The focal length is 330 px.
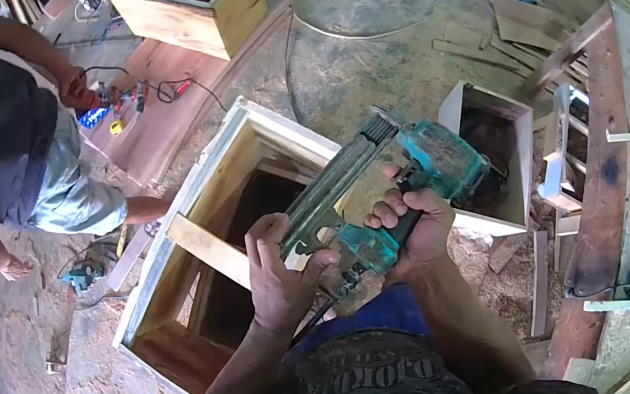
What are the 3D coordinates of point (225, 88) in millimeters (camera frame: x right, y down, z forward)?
(-444, -525, 1482)

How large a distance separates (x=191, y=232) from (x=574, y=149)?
1.262 meters

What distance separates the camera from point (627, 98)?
651 mm

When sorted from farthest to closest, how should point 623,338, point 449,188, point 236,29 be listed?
1. point 236,29
2. point 623,338
3. point 449,188

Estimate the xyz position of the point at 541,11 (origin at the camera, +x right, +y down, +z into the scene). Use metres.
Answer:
(1.408, -1.228, 1.455)

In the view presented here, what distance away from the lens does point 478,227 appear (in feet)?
4.115

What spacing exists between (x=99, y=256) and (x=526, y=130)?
2.181 m

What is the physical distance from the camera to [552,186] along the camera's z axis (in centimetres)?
90.7

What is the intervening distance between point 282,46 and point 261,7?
25.6 centimetres

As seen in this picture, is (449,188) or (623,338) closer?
(449,188)

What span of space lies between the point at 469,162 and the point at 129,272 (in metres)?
1.472

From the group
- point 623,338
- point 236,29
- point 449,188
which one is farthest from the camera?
point 236,29

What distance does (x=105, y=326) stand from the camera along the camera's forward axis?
4.299ft

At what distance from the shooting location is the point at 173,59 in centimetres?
142.4

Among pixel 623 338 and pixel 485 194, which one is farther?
pixel 485 194

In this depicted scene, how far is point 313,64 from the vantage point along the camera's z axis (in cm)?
152.7

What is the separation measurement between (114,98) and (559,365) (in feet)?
6.879

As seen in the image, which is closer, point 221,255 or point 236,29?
point 221,255

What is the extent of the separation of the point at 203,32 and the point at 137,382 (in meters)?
1.697

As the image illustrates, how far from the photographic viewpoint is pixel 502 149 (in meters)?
1.350

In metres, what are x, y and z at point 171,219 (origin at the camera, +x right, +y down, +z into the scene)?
(-0.332, 0.049, 0.697)

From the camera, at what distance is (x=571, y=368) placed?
0.513m

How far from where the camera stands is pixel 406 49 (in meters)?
1.549
